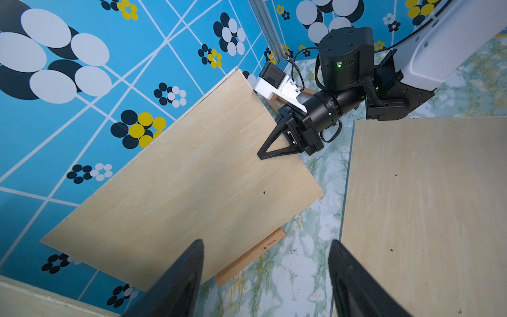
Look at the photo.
Question: Quick sanity check: is the plywood board at (198,187) closer than 100 mm to the end effector tips?
Answer: nope

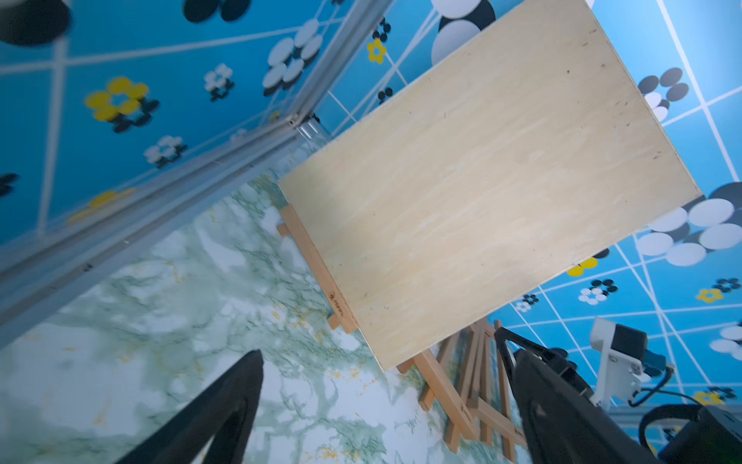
Question: Quick sanity check: is the plywood board at (516,161) closer than 590 mm to the end effector tips?
Answer: yep

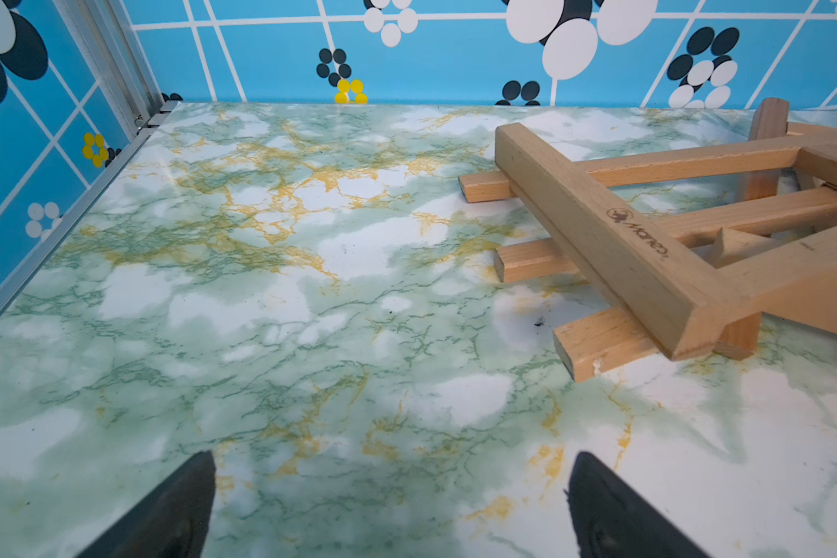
Question: Quick sanity check: is the wooden easel at (688,306) closer than 67 mm to the end effector tips?
Answer: nope

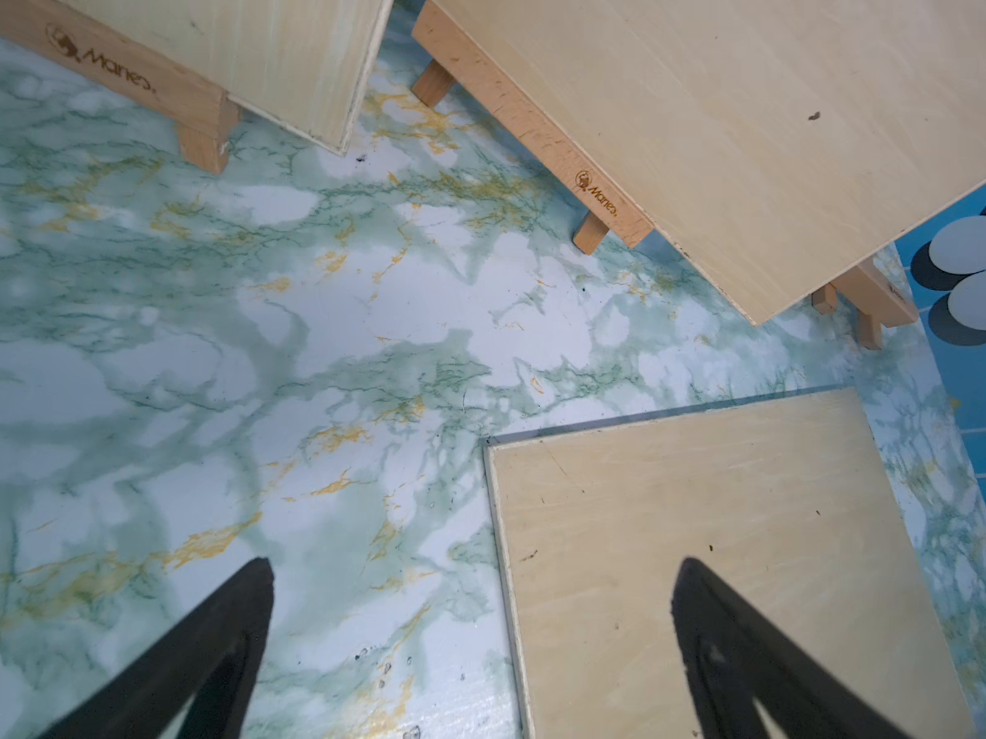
Question: Quick sanity check: is the small wooden easel at (464,65) closer than 600 mm to the end effector tips?
Answer: yep

